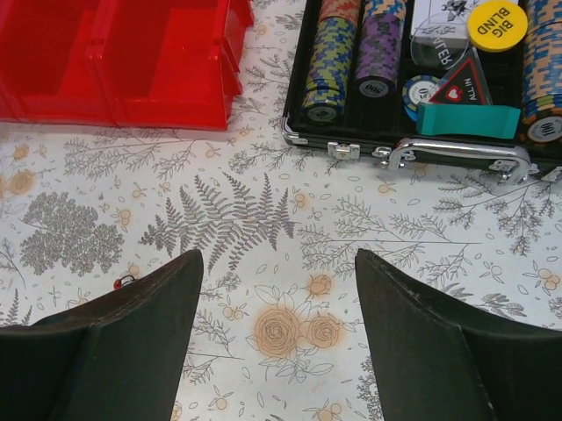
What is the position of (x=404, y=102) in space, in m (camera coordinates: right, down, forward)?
(0.115, -0.105, 0.321)

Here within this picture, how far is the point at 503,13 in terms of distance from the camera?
309 mm

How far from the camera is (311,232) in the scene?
32.1cm

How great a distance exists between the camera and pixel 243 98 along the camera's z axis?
1.207 ft

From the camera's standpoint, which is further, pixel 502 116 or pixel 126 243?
pixel 126 243

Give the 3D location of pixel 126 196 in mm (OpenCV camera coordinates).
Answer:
(-162, -19, 361)

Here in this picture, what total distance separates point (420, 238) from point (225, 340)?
197 millimetres

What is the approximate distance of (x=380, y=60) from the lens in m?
0.300

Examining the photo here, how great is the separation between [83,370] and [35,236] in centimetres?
38.2

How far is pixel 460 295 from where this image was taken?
11.33 inches

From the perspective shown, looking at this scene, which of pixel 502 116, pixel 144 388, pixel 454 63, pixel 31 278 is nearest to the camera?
pixel 144 388

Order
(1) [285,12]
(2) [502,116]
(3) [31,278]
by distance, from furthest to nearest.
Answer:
1. (1) [285,12]
2. (3) [31,278]
3. (2) [502,116]

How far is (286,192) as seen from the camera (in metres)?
0.334

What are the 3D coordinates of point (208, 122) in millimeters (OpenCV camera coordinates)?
(-71, -89, 334)

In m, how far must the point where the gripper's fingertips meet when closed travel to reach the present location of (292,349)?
0.179

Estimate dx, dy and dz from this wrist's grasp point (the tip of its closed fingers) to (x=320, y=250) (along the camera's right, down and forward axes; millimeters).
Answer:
(37, 14, 166)

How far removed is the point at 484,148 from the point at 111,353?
0.274m

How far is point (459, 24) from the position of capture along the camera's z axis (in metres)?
0.316

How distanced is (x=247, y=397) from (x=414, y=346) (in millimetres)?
253

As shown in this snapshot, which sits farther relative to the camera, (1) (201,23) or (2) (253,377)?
(1) (201,23)

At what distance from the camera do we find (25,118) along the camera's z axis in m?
0.372

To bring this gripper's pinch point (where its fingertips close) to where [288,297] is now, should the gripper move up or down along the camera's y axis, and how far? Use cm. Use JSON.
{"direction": "down", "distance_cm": 5.6}

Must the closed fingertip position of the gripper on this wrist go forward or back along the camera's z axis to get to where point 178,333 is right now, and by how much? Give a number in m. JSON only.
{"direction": "back", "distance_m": 0.034}

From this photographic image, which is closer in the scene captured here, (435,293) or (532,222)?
(435,293)

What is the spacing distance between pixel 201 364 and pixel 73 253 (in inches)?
7.01

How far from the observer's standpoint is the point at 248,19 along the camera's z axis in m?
0.378

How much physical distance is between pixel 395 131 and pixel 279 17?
199 mm
